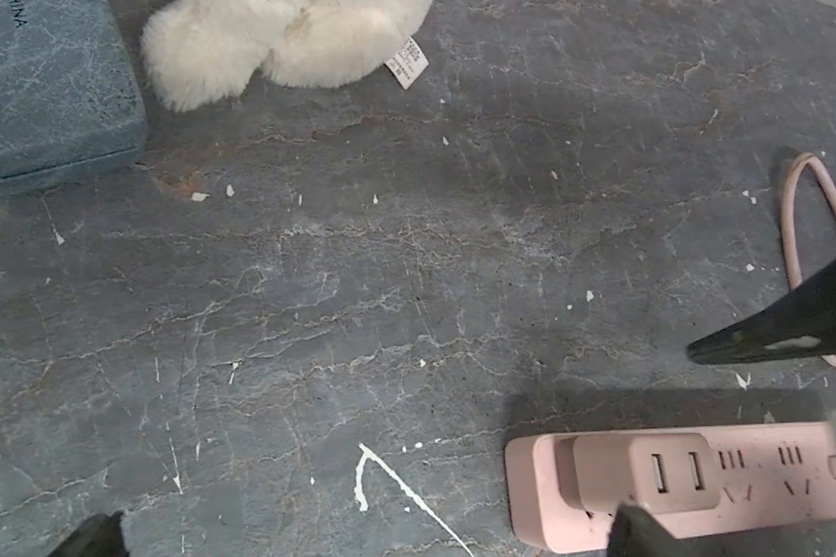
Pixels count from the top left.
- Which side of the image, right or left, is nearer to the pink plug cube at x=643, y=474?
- Right
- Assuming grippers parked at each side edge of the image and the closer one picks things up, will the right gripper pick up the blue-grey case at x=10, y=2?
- No
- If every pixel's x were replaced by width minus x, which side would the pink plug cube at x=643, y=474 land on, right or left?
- Left
